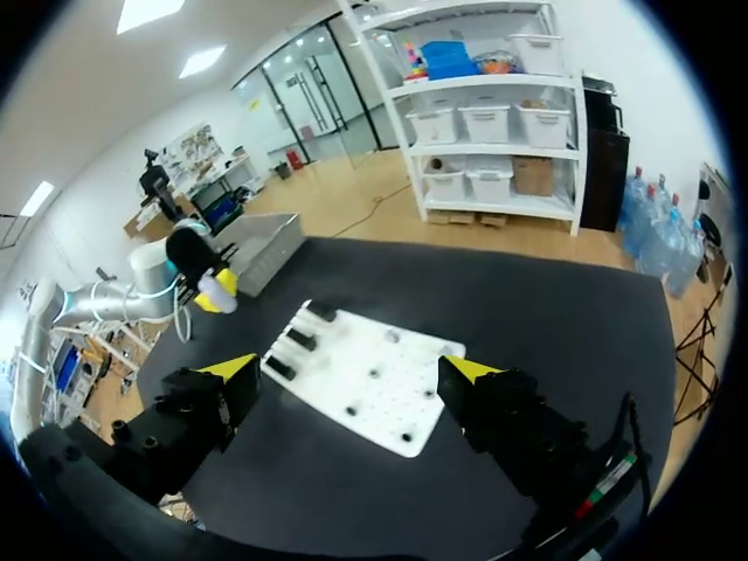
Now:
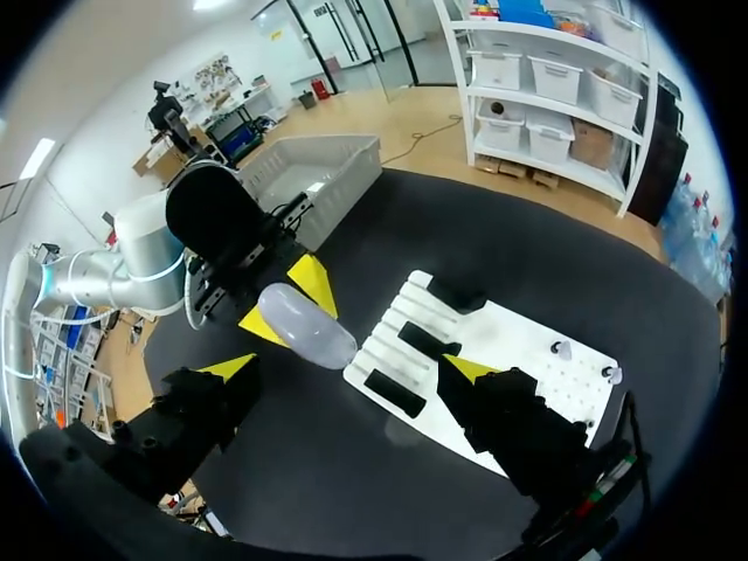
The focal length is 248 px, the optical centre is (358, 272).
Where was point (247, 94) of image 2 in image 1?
[227, 164]
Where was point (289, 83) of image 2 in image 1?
[266, 153]
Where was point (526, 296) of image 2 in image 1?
[379, 309]
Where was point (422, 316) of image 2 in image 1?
[306, 328]
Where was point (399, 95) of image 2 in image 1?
[364, 161]
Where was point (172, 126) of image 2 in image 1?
[160, 194]
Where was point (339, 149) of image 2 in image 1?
[278, 224]
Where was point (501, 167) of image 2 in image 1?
[452, 217]
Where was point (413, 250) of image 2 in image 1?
[311, 290]
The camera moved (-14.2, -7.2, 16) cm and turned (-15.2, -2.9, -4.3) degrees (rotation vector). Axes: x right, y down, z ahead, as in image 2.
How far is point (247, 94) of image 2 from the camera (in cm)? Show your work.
Same point in image 1: (227, 164)
Lens distortion: too large to triangulate
Estimated depth: about 305.0 cm
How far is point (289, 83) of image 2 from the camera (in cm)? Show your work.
Same point in image 1: (266, 153)
Lens distortion: too large to triangulate
Estimated depth: about 354.8 cm
